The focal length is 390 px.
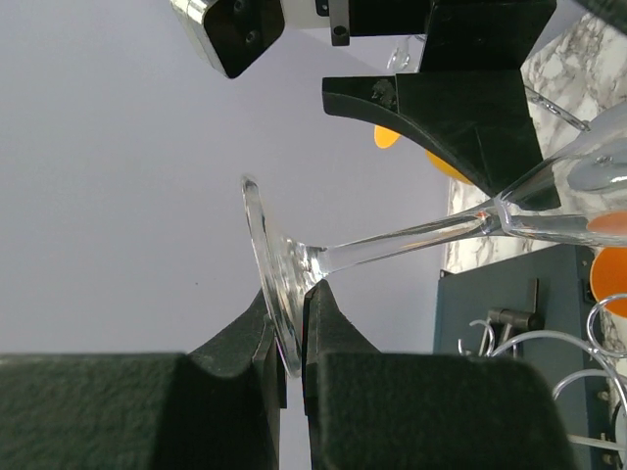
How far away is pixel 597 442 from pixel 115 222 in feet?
2.372

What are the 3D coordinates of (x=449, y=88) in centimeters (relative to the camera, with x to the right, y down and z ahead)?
(6.6, -7.5, 19.0)

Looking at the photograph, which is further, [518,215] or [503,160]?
[503,160]

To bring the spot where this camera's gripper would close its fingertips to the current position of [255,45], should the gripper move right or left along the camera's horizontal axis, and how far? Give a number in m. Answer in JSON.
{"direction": "left", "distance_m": 0.024}

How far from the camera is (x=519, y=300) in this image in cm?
58.5

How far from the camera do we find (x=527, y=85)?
2.571 ft

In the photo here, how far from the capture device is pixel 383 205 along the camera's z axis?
0.848m

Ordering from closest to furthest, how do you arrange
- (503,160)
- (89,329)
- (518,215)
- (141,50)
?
1. (518,215)
2. (503,160)
3. (89,329)
4. (141,50)

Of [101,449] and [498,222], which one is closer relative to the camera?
[101,449]

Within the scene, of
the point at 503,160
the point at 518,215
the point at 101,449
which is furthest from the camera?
the point at 503,160

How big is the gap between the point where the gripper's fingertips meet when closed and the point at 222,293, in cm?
54.2

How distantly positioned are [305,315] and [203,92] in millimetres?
753

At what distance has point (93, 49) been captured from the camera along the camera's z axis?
0.695m

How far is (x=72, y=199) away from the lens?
613 mm

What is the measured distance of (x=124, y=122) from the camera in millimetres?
679

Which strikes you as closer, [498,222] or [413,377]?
[413,377]

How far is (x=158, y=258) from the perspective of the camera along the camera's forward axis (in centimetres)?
63.7

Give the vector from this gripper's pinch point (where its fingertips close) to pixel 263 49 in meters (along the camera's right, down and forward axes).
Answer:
(-0.021, -0.116, 0.045)

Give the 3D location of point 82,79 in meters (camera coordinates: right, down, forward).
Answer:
(-0.414, -0.284, 0.672)

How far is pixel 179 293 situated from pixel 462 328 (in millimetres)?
492

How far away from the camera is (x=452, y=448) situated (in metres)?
0.029

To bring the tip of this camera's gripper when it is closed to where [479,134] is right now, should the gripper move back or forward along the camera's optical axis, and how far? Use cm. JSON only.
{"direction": "forward", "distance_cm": 3.1}

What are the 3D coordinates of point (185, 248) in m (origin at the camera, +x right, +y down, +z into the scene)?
(-0.226, 0.014, 0.660)

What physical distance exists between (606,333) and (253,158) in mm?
636

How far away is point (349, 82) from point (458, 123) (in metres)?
0.059

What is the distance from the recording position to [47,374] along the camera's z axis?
1.30 inches

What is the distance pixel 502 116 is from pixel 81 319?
24.24 inches
